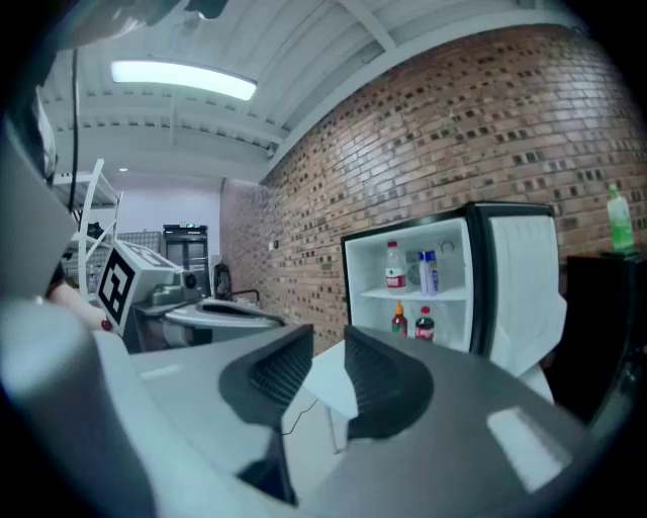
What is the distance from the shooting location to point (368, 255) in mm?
626

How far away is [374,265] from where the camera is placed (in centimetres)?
64.6

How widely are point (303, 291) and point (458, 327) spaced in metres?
1.245

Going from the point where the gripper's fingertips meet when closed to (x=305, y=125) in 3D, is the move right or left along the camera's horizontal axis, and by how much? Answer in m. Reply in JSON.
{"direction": "left", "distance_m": 0.196}

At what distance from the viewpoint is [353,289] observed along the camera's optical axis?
1.776ft

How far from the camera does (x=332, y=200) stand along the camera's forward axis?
3.699 ft

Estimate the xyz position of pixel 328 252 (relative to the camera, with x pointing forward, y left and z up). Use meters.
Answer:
(1.182, -0.024, 0.008)

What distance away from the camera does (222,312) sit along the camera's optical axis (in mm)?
143

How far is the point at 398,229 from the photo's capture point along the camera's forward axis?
0.404 meters

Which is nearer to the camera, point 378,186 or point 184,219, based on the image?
point 378,186

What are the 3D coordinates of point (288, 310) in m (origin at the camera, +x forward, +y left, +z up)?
(1.693, 0.422, -0.660)

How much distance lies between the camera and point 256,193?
2.408 metres

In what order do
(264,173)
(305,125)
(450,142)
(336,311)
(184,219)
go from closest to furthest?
(450,142)
(336,311)
(305,125)
(264,173)
(184,219)

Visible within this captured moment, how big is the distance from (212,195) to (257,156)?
12.268ft

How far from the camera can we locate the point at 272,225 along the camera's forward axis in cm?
191.1

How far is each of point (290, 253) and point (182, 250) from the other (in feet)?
15.224

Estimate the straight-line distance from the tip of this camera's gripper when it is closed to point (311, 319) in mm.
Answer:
1397

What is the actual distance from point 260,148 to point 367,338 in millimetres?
2574

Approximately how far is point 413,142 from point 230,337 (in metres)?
1.037

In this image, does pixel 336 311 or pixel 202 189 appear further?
pixel 202 189

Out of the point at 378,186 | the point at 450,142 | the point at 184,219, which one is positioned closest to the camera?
the point at 450,142

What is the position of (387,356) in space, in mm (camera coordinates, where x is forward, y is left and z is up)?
(65, -31, -52)

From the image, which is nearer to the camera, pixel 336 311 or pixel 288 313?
pixel 336 311

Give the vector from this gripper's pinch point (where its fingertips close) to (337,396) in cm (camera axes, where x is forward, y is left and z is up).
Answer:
(25.4, -4.4, -37.7)

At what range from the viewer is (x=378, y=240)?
0.500m

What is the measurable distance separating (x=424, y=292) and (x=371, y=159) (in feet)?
2.792

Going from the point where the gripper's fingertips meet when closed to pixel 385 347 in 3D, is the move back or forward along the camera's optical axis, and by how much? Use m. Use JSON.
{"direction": "back", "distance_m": 0.034}
